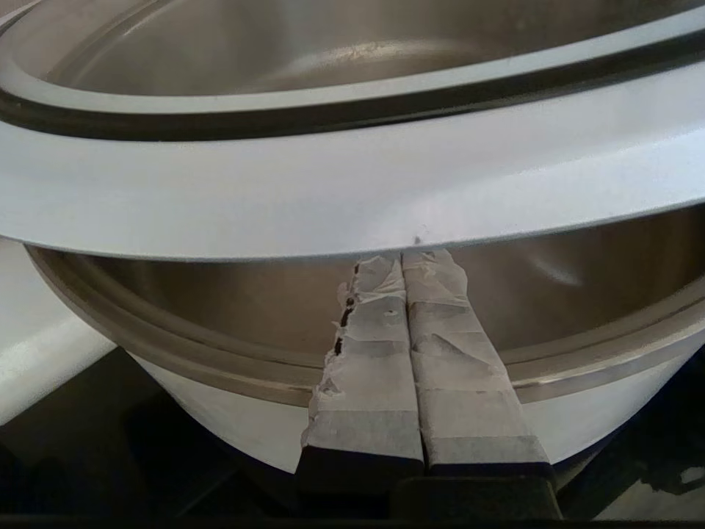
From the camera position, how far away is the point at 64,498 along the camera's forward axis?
0.213m

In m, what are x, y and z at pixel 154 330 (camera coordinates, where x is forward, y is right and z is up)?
(0.127, -0.053, -0.018)

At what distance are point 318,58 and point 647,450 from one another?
11.51 inches

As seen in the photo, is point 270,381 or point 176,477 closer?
point 270,381

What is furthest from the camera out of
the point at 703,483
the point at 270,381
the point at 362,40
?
the point at 362,40

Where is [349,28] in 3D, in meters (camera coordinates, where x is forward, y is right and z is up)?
(0.318, -0.002, 0.157)

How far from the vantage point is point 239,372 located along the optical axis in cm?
11.8

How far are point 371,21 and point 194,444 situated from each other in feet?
0.916

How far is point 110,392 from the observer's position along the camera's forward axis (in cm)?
24.3

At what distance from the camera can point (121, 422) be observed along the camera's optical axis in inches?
9.13

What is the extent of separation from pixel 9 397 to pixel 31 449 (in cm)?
9.7

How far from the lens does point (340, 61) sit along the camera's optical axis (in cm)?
32.3

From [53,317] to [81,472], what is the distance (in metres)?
0.102

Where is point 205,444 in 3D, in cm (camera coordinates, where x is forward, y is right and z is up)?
(22.3, -6.9, -8.5)

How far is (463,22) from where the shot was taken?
314 mm

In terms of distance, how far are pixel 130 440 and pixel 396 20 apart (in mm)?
297

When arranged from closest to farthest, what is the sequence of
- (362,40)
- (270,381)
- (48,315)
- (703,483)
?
(270,381) < (48,315) < (703,483) < (362,40)

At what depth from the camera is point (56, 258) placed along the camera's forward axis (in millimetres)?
145

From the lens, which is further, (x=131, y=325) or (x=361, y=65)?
(x=361, y=65)

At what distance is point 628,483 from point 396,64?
27.8 cm

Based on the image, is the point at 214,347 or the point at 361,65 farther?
the point at 361,65

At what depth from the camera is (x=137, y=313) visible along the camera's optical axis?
0.437 ft

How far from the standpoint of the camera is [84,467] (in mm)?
219
